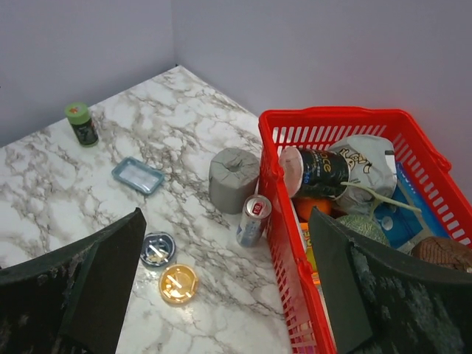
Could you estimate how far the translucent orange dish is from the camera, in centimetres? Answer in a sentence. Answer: The translucent orange dish lies at roughly 56.2 cm from the camera.
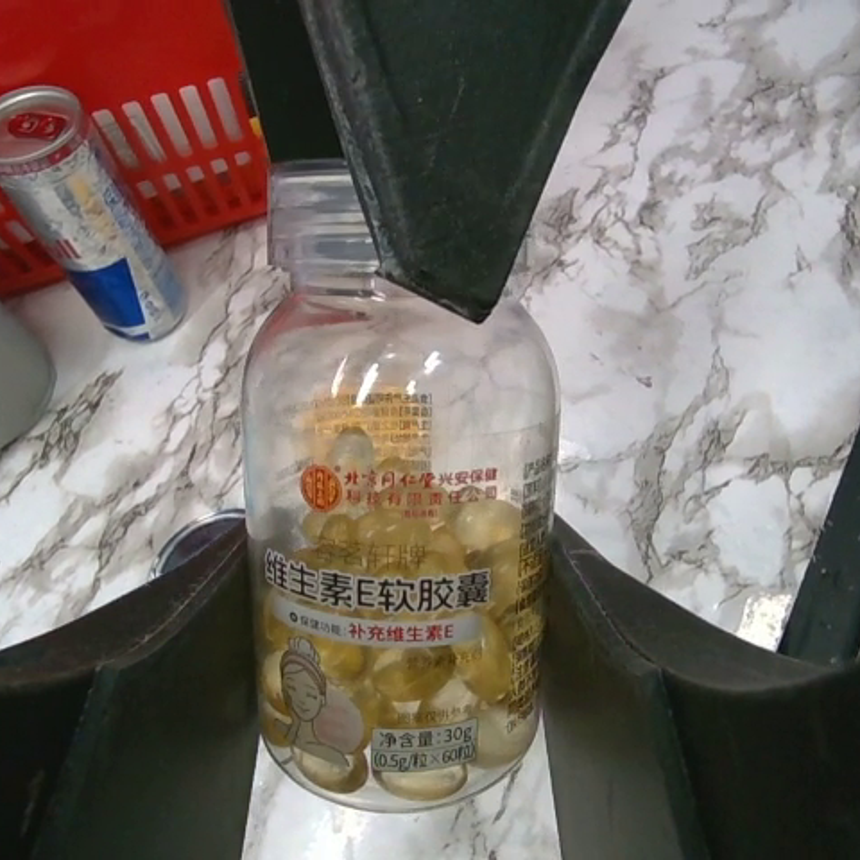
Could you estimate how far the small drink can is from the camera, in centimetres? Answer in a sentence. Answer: The small drink can lies at roughly 33.0 cm from the camera.
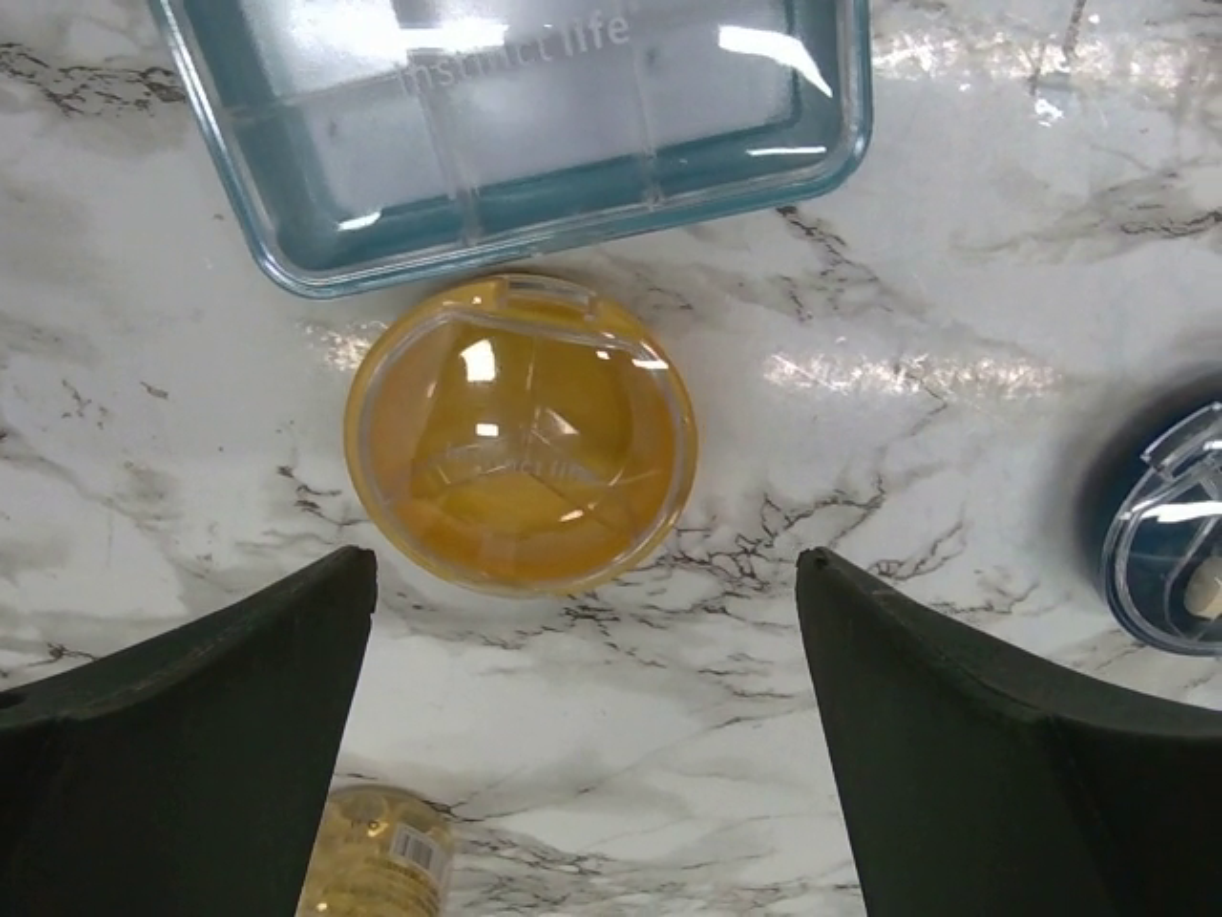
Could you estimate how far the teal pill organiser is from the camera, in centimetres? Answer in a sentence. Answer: The teal pill organiser lies at roughly 13.9 cm from the camera.
